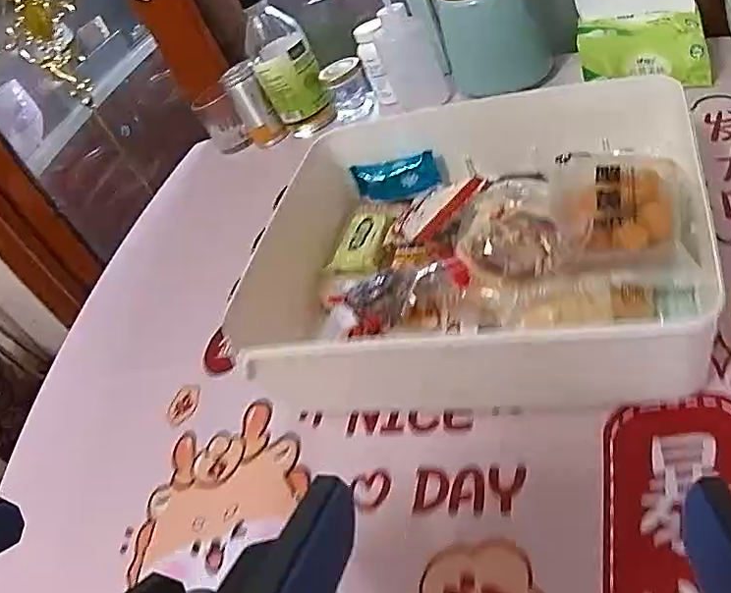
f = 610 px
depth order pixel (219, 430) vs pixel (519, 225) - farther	Pixel (219, 430).
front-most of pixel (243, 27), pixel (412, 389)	Pixel (412, 389).
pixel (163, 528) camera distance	427 mm.
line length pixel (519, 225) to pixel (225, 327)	205 mm.
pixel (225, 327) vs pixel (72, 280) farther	Pixel (72, 280).
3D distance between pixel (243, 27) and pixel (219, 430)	554 mm.
